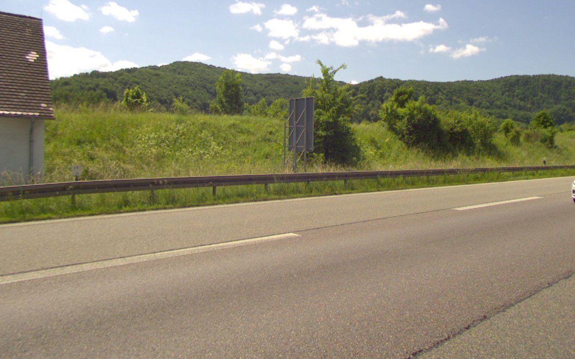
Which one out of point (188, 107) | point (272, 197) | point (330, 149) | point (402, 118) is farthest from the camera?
point (402, 118)

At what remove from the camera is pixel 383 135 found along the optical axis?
30.5 meters

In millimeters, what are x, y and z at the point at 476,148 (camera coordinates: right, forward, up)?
(14493, 33785, 2329)

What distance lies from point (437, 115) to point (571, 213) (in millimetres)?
21759

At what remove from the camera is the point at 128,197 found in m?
11.4

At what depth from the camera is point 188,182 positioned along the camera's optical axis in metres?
12.5

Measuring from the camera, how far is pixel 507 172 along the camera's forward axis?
26.8m

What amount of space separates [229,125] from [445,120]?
16.7 m

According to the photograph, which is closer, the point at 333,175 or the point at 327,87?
the point at 333,175

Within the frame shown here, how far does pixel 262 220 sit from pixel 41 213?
498cm

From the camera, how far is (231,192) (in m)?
13.6

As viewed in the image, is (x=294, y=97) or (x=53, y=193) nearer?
(x=53, y=193)

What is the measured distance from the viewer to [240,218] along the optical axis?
973cm

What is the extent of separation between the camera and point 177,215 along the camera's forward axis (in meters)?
10.1

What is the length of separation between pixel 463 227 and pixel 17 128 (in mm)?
14716

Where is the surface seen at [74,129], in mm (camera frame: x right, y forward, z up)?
(-12639, 25432, 2840)

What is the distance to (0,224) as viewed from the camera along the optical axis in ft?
29.1

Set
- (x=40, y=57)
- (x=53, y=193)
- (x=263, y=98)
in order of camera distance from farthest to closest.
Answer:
(x=263, y=98) → (x=40, y=57) → (x=53, y=193)

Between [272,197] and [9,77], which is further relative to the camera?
[9,77]

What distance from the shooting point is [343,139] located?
2328 centimetres

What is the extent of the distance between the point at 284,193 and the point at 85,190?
246 inches

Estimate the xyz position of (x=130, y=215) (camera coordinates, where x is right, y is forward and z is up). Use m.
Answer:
(-3.63, 10.10, -0.80)

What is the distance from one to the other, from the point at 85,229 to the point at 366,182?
1142 cm
